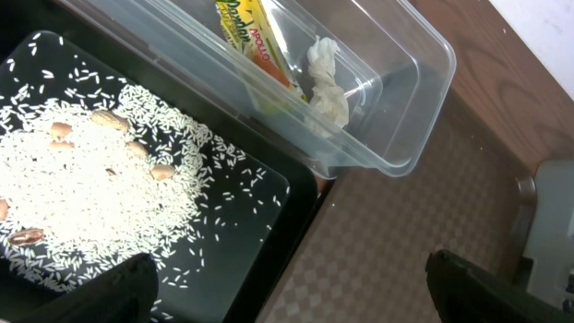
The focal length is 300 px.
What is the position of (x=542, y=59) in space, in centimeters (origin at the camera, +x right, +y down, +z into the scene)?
(41.7, -16.7, 48.1)

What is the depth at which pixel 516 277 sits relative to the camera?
394mm

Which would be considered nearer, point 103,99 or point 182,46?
point 182,46

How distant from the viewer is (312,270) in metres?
0.303

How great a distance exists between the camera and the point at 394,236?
1.131ft

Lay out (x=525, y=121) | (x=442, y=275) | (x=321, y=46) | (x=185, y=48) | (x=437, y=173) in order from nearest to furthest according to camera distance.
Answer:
(x=442, y=275)
(x=185, y=48)
(x=321, y=46)
(x=437, y=173)
(x=525, y=121)

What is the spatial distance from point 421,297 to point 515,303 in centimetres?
33.9

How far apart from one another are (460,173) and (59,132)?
0.441 metres

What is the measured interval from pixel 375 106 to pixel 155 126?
0.223 metres

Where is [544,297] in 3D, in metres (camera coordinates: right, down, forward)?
(0.318, 0.168, 0.362)

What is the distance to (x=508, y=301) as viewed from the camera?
0.204 ft

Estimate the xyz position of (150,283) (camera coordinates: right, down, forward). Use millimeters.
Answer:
(-42, 38, 93)

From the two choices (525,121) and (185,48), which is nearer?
(185,48)

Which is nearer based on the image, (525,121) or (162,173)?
(162,173)

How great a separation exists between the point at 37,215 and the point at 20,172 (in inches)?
1.35

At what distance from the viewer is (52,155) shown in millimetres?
230

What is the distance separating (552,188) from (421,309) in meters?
0.272

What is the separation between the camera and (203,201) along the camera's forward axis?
0.270 meters

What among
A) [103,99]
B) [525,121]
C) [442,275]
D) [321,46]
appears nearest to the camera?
[442,275]

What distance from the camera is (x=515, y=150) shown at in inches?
17.46

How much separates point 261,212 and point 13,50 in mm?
235

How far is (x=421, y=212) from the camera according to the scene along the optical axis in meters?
0.363

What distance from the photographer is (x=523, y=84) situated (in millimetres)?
463
